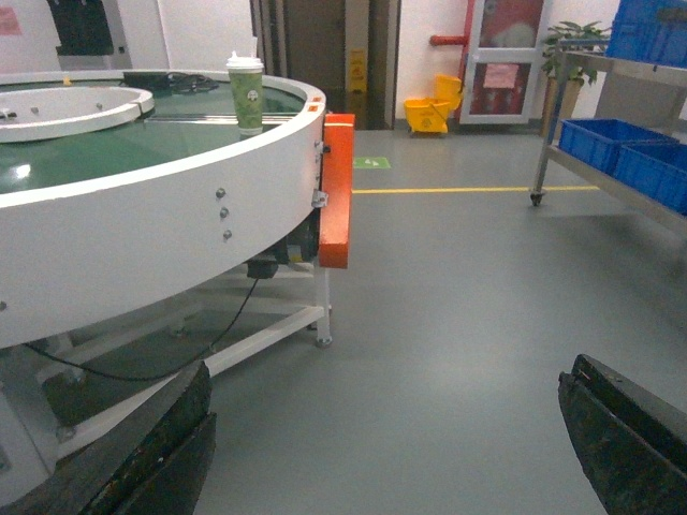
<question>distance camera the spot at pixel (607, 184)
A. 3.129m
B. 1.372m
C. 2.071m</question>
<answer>C</answer>
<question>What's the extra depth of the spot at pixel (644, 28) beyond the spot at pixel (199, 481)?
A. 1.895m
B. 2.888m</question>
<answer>A</answer>
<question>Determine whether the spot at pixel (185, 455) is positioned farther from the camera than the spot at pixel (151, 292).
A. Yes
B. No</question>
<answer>B</answer>
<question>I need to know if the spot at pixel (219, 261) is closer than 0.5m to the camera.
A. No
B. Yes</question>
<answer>A</answer>
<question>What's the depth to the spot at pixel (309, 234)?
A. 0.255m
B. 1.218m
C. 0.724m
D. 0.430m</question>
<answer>B</answer>
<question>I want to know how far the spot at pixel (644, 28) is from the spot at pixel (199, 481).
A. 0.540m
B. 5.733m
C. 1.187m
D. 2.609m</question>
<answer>D</answer>
